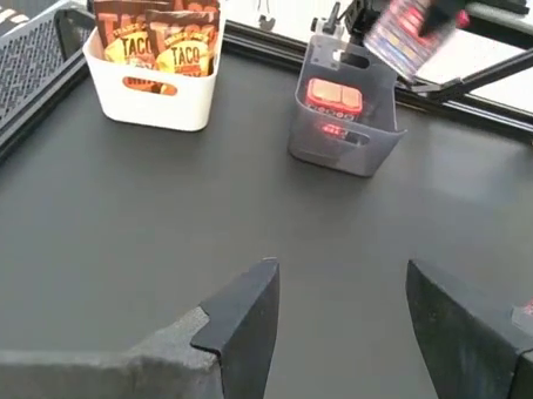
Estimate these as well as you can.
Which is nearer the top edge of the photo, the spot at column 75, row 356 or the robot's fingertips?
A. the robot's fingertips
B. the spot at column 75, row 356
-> A. the robot's fingertips
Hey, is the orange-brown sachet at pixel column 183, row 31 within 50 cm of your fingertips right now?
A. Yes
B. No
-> A. Yes
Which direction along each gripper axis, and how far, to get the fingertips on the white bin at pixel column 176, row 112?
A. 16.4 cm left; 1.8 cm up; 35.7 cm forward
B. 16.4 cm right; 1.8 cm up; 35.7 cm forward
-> A. 16.4 cm left; 1.8 cm up; 35.7 cm forward
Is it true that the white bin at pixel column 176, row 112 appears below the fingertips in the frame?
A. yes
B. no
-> B. no
